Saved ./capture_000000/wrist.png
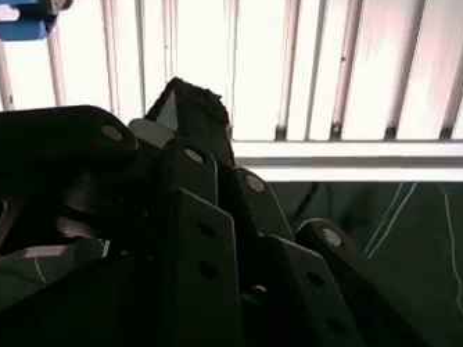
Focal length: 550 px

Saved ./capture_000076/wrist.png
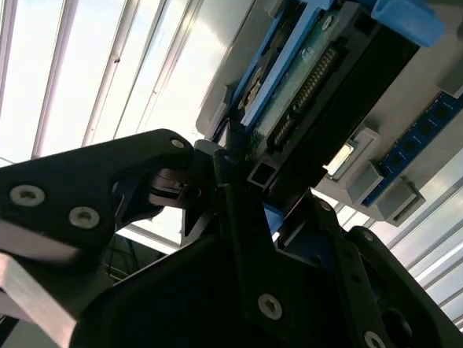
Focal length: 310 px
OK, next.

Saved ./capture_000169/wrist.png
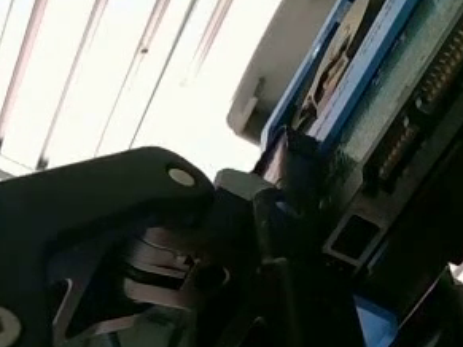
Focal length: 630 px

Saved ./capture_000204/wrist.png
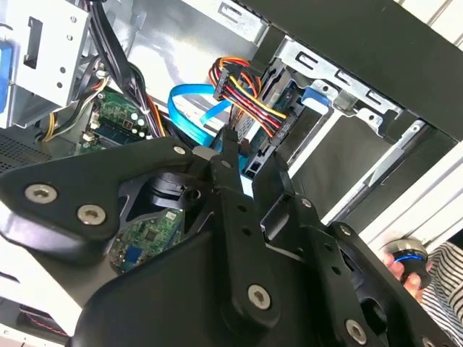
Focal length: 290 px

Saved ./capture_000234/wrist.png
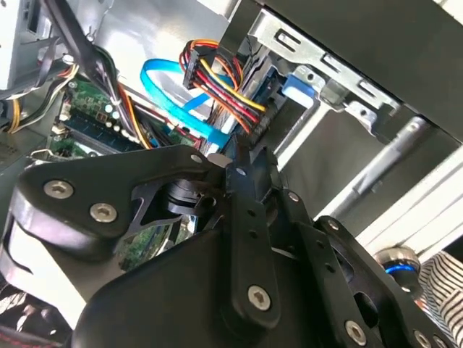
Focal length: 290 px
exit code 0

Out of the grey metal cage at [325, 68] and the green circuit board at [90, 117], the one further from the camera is the green circuit board.
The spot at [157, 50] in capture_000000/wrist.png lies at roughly 36.7 centimeters from the camera.
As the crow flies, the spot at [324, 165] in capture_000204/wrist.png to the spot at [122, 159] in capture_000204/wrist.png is 23.8 centimeters.
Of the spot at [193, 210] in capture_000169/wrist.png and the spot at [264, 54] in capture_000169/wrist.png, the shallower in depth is the spot at [193, 210] in capture_000169/wrist.png.
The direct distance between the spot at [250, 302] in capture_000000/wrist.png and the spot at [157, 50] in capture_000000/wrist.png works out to 29.3 centimeters.
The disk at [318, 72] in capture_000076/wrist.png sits 9.8 centimeters from the camera.
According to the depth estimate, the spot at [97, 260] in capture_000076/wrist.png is 7.0 centimeters from the camera.
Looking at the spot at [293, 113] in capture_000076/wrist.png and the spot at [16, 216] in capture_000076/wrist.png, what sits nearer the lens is the spot at [16, 216] in capture_000076/wrist.png.
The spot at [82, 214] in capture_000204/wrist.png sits 6.8 centimeters from the camera.
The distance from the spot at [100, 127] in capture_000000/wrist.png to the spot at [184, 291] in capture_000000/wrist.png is 4.6 centimeters.
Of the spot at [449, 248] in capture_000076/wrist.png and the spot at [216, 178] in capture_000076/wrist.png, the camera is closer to the spot at [216, 178] in capture_000076/wrist.png.
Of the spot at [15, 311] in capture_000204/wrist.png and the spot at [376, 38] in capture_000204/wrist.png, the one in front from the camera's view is the spot at [376, 38] in capture_000204/wrist.png.
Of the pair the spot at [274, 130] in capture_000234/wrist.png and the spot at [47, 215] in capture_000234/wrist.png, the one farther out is the spot at [274, 130] in capture_000234/wrist.png.
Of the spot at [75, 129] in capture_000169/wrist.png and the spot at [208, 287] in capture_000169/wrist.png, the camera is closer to the spot at [208, 287] in capture_000169/wrist.png.
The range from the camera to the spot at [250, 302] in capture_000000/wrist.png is 9.9 centimeters.
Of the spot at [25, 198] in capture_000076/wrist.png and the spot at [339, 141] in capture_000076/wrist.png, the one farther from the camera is the spot at [339, 141] in capture_000076/wrist.png.
